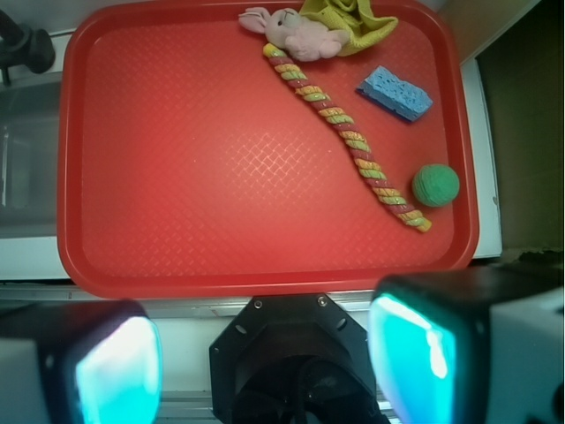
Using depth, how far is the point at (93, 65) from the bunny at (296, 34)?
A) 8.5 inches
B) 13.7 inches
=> A
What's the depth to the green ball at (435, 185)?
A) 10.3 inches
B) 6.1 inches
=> A
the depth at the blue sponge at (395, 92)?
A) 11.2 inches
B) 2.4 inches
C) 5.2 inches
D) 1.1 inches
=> A
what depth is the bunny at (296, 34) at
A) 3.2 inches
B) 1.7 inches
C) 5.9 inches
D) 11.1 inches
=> D
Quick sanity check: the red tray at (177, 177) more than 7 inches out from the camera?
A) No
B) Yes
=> B
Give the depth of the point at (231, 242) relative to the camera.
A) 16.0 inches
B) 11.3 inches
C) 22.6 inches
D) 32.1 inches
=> B
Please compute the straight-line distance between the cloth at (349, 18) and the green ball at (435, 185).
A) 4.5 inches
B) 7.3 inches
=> B
